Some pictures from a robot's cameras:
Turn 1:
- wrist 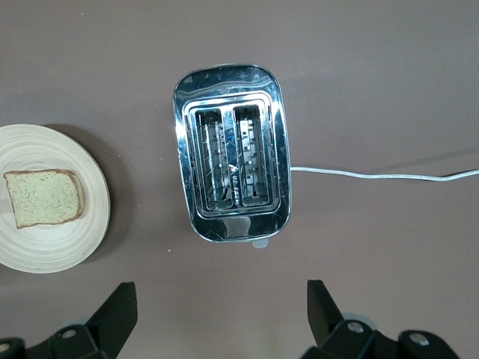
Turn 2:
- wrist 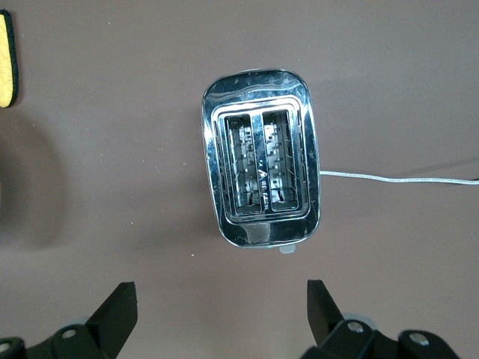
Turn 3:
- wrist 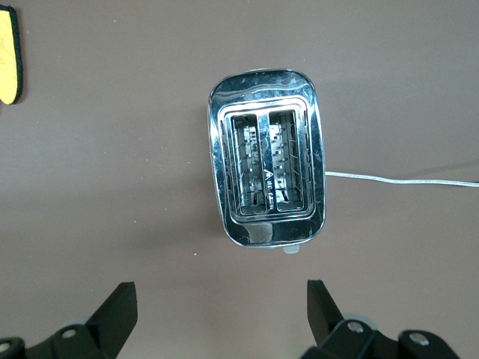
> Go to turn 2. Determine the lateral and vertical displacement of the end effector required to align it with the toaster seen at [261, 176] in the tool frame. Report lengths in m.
0.042 to the right; 0.036 up
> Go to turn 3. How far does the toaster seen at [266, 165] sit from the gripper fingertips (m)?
0.259
